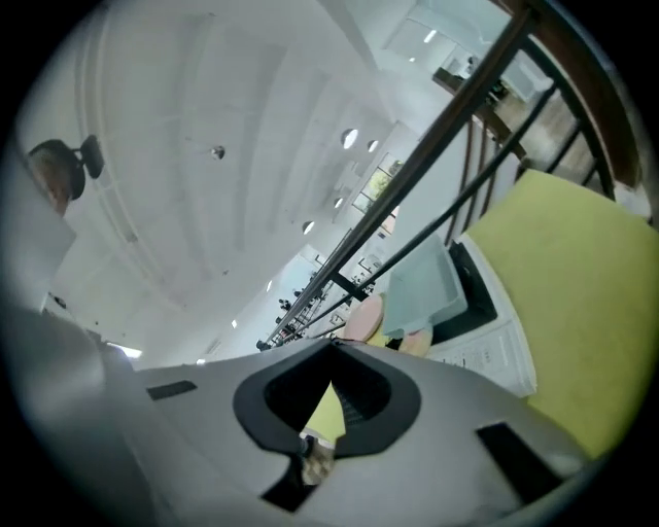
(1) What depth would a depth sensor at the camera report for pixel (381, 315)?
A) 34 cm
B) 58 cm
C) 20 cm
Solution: B
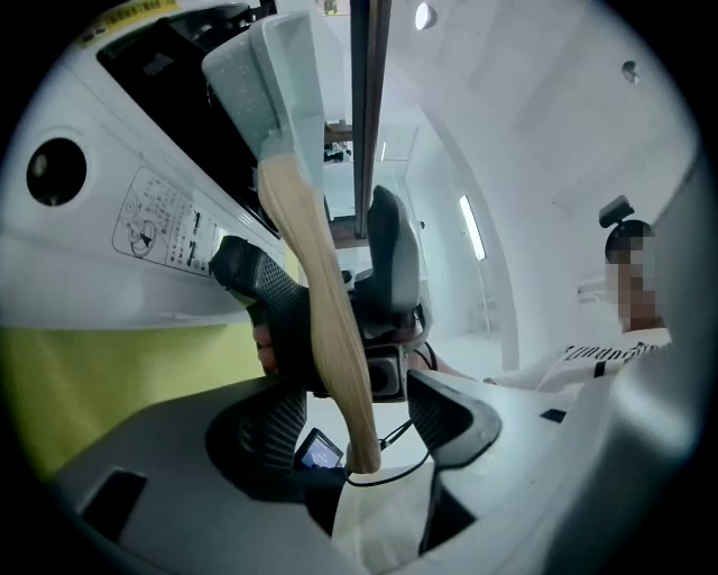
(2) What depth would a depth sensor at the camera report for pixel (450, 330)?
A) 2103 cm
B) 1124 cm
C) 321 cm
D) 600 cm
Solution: C
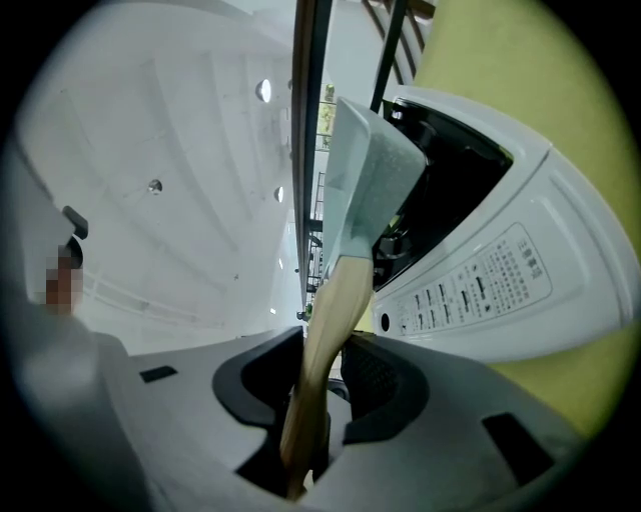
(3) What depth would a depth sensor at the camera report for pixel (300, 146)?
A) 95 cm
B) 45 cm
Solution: B
